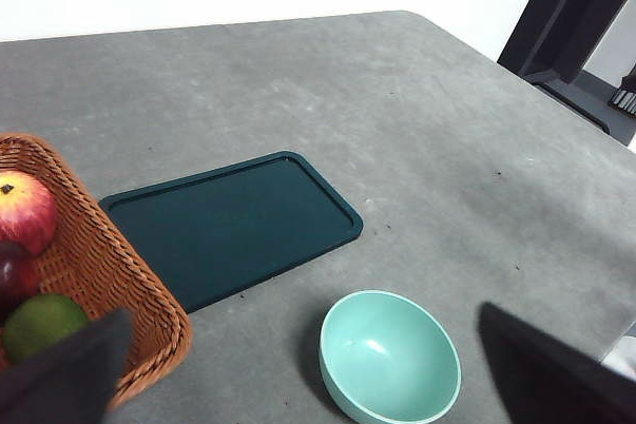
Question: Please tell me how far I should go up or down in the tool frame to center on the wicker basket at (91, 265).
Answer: It's 132 millimeters down in the gripper's frame.

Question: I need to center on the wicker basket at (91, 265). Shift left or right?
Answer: I'm going with left.

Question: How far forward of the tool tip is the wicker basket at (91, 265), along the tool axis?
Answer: 280 millimeters ahead.

